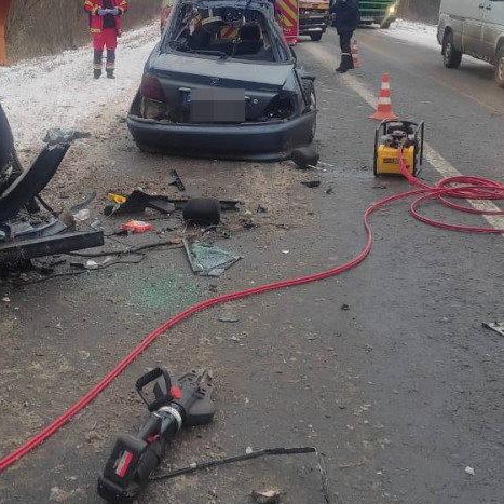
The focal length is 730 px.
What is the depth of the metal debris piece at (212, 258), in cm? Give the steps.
Edge pixels: (183, 244), (240, 258)
True span ≈ 38.8 cm
Span in pixels = sqrt((240 - 183)^2 + (258 - 244)^2) = 59 px
Depth = focal length * true span / span in pixels = 730 * 38.8 / 59 = 480.1 cm
